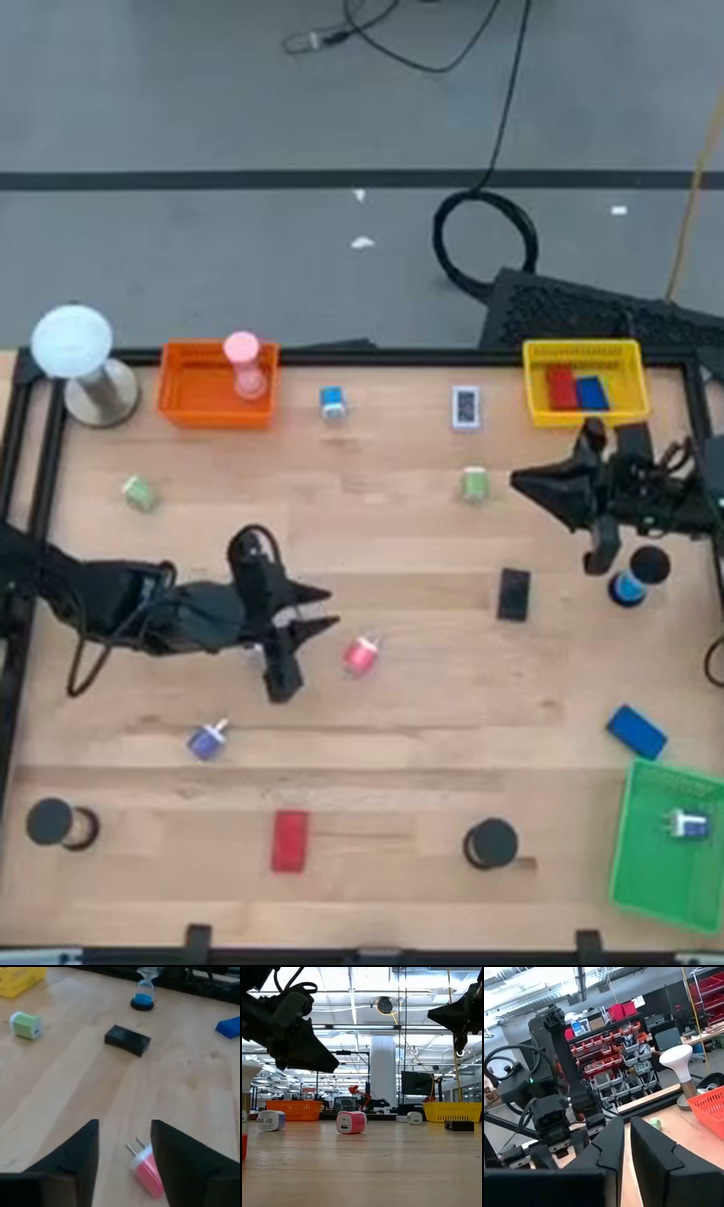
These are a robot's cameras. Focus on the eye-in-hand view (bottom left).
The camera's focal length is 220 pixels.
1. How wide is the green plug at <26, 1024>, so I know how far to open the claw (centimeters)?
4.4 cm
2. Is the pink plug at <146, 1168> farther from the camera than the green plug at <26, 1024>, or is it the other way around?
The green plug
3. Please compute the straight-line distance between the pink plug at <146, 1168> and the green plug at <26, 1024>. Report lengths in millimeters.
246 mm
